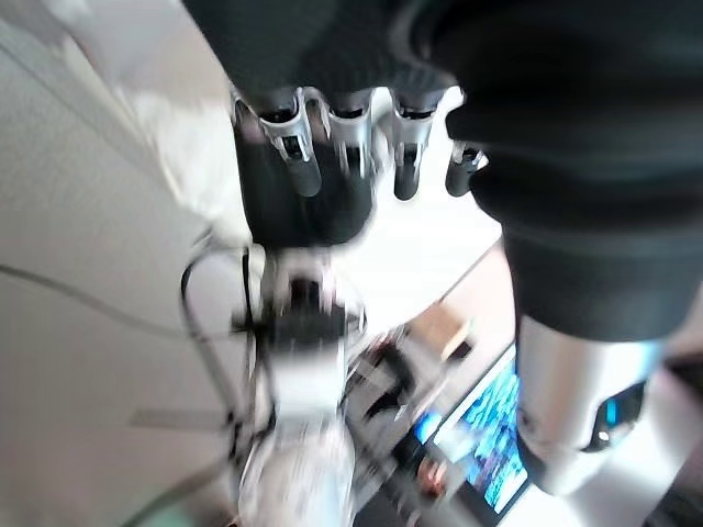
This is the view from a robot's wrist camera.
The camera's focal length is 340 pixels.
> Determine the additional camera distance of the spot at pixel (297, 352) over the spot at pixel (561, 485). Roughly is fine.
0.12 m
> What's the length of the vector from the spot at pixel (261, 25) to the spot at pixel (643, 97)? Roughly is fine.
0.06 m
> Depth check: is the spot at pixel (261, 25) in front of the spot at pixel (643, 97) from the camera's point of view? True or false?
False
> Could you tell me how far apart the spot at pixel (561, 485) and the spot at pixel (297, 352) really are? Roughly is fine.
0.16 m
> How far apart are the spot at pixel (557, 475) and the spot at pixel (347, 472) in real space, point to point? Roughly is fine.
0.17 m
> What's the depth to the spot at pixel (557, 475)? Roughly is fine.
0.10 m
